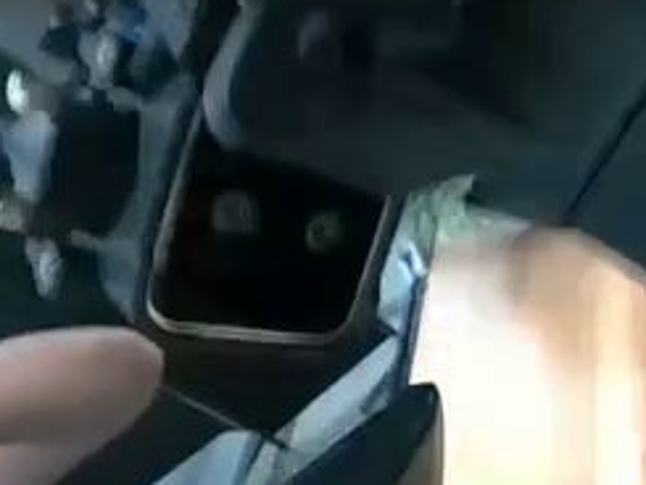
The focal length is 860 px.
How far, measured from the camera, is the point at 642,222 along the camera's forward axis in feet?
0.243

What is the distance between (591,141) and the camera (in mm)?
77

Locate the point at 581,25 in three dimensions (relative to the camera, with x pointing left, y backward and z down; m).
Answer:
(-0.024, -0.078, -0.020)

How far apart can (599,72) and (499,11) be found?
13 millimetres

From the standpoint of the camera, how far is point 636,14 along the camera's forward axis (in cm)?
7.4

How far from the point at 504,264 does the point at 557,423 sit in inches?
5.13

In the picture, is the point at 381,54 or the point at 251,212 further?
the point at 251,212

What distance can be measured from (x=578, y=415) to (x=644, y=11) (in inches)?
12.22

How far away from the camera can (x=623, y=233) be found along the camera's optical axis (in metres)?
0.075

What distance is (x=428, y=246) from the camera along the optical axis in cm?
56.2

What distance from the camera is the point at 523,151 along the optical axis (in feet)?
0.271

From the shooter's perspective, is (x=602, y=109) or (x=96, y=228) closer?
(x=602, y=109)

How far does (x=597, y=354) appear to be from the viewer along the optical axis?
1.211 feet

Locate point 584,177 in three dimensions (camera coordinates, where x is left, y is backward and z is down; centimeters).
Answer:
(-2.5, -7.8, -0.6)

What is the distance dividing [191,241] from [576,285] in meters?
0.308

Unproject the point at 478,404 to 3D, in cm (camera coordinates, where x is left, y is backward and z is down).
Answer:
(-7.9, -42.2, 8.2)

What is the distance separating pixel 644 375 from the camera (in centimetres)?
33.6

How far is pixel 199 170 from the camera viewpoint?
0.139m

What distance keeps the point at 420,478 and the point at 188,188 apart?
7.1 centimetres

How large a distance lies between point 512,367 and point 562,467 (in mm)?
76
